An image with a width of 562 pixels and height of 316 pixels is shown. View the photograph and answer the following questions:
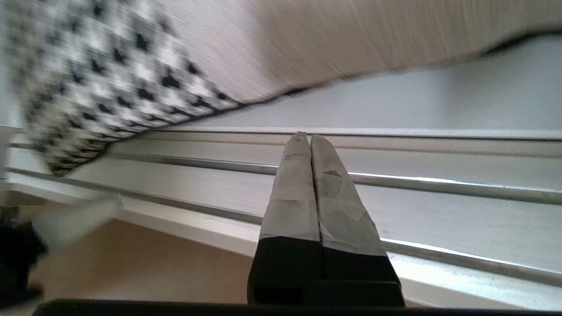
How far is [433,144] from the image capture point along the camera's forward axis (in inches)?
7.19

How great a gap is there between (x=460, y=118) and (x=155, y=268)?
42.0 centimetres

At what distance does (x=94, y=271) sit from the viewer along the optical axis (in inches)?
18.86

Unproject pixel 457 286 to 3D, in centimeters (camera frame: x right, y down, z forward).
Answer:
(10.4, 7.6, 16.7)

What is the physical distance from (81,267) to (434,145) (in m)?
0.587

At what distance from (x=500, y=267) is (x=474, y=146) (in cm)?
7.2

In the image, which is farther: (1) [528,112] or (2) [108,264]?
(2) [108,264]

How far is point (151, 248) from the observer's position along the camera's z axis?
16.39 inches

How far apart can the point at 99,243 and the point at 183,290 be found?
0.677 feet

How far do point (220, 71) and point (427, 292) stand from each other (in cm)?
18.3

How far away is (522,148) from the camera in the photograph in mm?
161

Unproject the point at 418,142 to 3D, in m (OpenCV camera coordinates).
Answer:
(0.090, -0.011, 0.187)

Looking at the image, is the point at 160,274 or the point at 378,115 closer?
the point at 378,115

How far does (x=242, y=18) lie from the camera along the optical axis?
0.139 m

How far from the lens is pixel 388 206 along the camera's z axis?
189mm

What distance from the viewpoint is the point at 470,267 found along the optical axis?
0.549 feet

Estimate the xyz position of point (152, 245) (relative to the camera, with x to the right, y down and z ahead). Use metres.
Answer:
(-0.193, 0.128, 0.417)

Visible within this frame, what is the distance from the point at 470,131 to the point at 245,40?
0.145 meters

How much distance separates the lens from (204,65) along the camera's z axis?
167mm

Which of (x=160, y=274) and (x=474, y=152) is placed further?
(x=160, y=274)

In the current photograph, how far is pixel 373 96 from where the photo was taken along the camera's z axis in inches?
7.89
